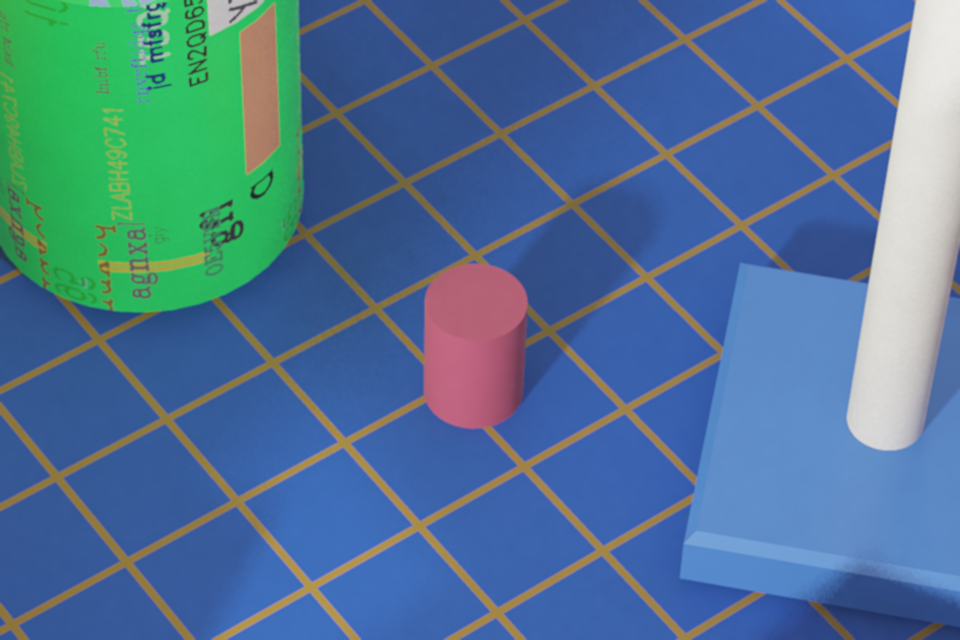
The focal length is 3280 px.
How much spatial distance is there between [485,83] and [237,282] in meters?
0.084

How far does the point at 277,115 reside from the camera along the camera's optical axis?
649 mm

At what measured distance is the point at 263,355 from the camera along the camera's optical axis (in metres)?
0.668

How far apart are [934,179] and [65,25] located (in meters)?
0.163

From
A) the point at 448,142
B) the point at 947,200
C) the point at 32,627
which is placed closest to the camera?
the point at 947,200

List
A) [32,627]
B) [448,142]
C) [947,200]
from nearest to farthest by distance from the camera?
[947,200] < [32,627] < [448,142]

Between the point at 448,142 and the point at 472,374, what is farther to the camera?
the point at 448,142

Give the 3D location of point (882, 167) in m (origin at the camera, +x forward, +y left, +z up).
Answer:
(0.707, -0.087, 0.033)

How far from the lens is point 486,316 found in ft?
2.100

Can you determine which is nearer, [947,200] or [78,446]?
[947,200]

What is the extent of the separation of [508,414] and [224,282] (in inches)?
2.54

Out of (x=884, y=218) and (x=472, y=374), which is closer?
(x=884, y=218)

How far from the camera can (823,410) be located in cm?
64.2

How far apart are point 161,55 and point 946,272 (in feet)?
0.497

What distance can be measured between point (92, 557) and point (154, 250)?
0.064 meters

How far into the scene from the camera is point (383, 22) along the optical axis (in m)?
0.733

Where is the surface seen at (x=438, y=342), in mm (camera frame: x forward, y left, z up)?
(641, 8, -4)

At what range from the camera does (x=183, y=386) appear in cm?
66.2

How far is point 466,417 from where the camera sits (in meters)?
0.654

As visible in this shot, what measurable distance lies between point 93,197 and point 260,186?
0.115 feet

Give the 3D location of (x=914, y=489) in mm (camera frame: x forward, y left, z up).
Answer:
(630, -83, -33)

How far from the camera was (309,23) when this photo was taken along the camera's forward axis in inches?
28.82

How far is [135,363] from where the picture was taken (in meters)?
0.666
